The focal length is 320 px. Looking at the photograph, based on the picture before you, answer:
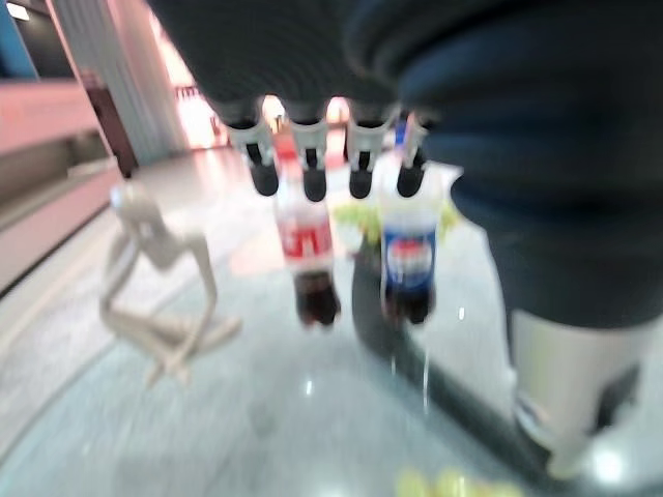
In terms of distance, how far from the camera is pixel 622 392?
0.272ft

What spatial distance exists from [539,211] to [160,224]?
313 mm

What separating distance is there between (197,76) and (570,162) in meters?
0.067

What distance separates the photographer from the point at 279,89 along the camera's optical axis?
64 millimetres

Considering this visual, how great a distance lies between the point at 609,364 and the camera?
79mm

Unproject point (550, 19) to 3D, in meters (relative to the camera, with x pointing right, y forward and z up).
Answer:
(0.027, 0.041, 0.033)

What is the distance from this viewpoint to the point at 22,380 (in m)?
0.892

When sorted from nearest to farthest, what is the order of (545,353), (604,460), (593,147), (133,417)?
(593,147) < (545,353) < (604,460) < (133,417)

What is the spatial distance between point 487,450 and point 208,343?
28.9 centimetres

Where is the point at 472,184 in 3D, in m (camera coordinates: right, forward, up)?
(0.023, 0.054, 0.014)

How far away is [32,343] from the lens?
103.0 centimetres

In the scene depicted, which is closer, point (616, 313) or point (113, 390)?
point (616, 313)

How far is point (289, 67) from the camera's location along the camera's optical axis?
5.7 centimetres

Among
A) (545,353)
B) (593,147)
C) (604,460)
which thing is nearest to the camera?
(593,147)

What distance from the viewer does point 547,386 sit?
89 mm

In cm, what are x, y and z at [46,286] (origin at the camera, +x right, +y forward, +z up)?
(-123.9, 136.8, -6.6)

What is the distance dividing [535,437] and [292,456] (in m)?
0.228

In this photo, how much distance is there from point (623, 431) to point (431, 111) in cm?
34.8

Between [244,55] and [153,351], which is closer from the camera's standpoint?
[244,55]

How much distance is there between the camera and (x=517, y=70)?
38mm

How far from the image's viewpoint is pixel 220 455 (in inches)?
11.15

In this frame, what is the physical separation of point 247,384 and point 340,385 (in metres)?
0.099

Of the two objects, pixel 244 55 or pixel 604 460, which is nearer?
pixel 244 55
